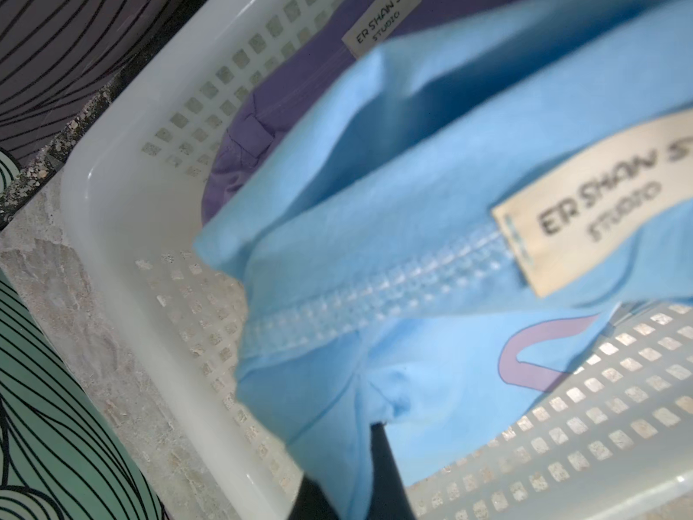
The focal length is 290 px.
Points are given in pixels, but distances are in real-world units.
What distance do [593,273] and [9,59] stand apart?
1.156 feet

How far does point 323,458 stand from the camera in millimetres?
66

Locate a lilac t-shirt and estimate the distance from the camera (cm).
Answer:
(254, 112), 15.3 cm

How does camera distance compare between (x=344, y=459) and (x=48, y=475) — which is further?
(x=48, y=475)

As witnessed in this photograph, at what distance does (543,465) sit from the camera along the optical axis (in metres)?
0.14

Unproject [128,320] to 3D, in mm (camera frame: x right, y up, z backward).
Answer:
(-109, -28, -147)

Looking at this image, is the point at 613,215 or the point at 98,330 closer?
the point at 613,215

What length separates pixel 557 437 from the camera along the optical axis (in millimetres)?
146

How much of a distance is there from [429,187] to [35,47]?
1.031 ft

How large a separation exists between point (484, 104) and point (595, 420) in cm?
16.8

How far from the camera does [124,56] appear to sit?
248mm

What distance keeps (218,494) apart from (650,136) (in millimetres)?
366

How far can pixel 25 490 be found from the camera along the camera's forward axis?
0.869 feet

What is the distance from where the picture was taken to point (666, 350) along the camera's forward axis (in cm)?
14.5

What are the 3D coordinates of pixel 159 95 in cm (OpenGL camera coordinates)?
(-8.4, 6.9, -13.3)

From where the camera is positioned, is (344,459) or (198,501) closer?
(344,459)

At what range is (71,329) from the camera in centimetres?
28.6

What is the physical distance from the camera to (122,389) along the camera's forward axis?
0.928 ft
